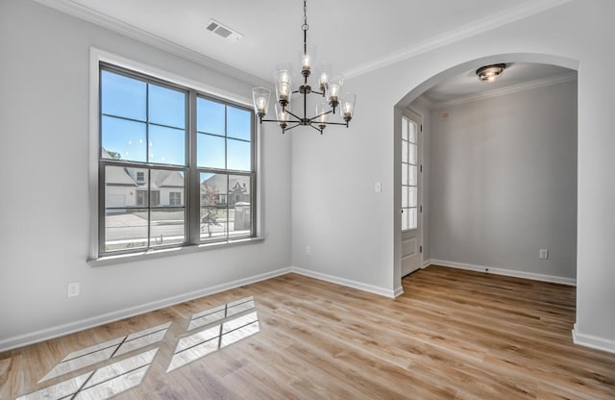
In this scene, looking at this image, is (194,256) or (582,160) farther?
(194,256)

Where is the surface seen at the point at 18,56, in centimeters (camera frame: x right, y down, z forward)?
(-234, -116, 226)

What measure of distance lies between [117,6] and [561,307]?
5337 mm

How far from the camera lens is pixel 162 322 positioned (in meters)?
2.70

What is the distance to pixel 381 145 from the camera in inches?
138

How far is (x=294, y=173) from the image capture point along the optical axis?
4.50 meters

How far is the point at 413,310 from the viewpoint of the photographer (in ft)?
9.89

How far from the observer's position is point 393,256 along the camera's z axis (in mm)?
3410

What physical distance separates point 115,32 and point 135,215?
183cm

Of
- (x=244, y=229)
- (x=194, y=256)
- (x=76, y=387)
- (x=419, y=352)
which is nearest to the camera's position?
(x=76, y=387)

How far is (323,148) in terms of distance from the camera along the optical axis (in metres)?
4.11

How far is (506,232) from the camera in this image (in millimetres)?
4348

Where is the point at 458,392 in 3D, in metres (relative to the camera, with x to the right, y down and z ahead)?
(0.93, 1.19, 1.72)

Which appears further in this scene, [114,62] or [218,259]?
[218,259]

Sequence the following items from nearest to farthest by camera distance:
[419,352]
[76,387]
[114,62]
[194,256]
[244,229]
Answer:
[76,387] < [419,352] < [114,62] < [194,256] < [244,229]

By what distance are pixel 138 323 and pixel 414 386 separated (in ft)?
8.09

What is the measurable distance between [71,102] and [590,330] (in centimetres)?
478

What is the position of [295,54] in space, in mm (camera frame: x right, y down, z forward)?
(-142, -1718, 3295)

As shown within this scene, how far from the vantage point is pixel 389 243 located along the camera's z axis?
135 inches

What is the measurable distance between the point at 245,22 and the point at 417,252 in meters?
4.09

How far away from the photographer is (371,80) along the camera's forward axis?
3.57 meters

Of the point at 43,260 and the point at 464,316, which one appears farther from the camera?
the point at 464,316

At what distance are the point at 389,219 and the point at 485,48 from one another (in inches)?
78.3
